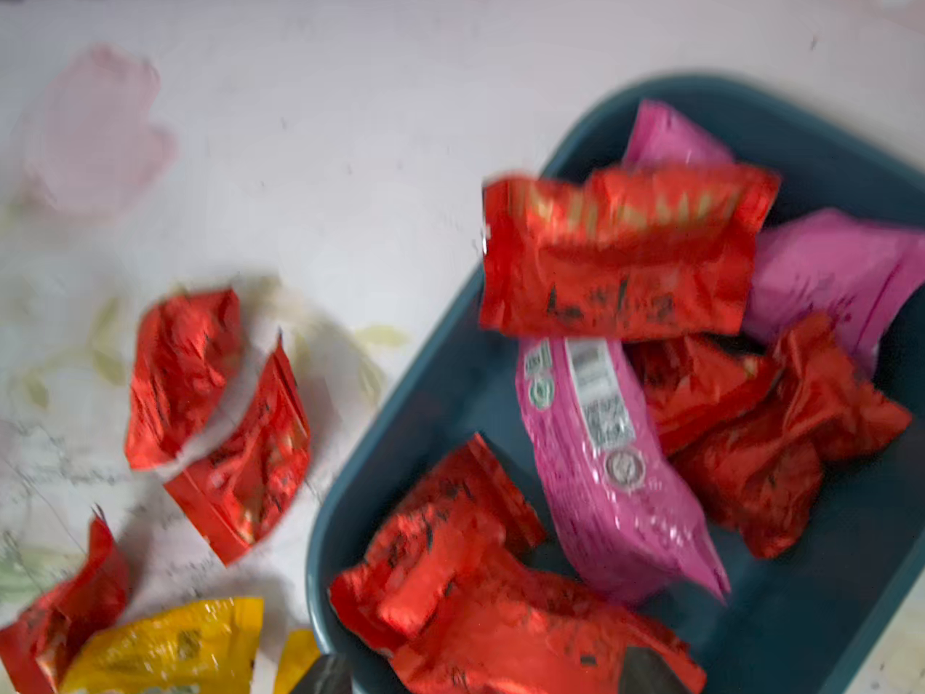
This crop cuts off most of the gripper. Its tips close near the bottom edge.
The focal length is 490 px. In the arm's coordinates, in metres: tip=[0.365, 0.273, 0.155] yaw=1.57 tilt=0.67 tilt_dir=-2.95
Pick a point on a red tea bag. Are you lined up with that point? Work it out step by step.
Red tea bag: pixel (38, 642)
Spot straight below the gripper: (509, 614)
Gap right in the image ≈ -0.227 m
Gap up in the image ≈ -0.031 m
Image right, in the arm's axes = (cos(yaw), sin(yaw)) = (cos(1.57), sin(1.57)) = (0.001, 1.000)
Image up, in the arm's axes = (-sin(yaw), cos(yaw)) = (-1.000, 0.001)
Move = gap right · image right + gap up · image up = -0.227 · (0.001, 1.000) + (-0.031) · (-1.000, 0.001) = (0.031, -0.227) m
New position = tip + move = (0.365, 0.273) + (0.031, -0.227) = (0.396, 0.046) m
Length of the move = √(0.031² + (-0.227)²) = 0.229 m
Lined up (within 0.02 m)? 0.229 ≥ 0.02, so no
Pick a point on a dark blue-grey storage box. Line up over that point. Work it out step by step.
Dark blue-grey storage box: pixel (780, 649)
Spot straight below the gripper: (509, 614)
Gap right in the image ≈ 0.092 m
Gap up in the image ≈ -0.015 m
Image right, in the arm's axes = (cos(yaw), sin(yaw)) = (cos(1.57), sin(1.57)) = (0.001, 1.000)
Image up, in the arm's axes = (-sin(yaw), cos(yaw)) = (-1.000, 0.001)
Move = gap right · image right + gap up · image up = 0.092 · (0.001, 1.000) + (-0.015) · (-1.000, 0.001) = (0.015, 0.092) m
New position = tip + move = (0.365, 0.273) + (0.015, 0.092) = (0.380, 0.365) m
Length of the move = √(0.015² + 0.092²) = 0.093 m
Lined up to begin with (within 0.02 m)? 0.093 ≥ 0.02, so no
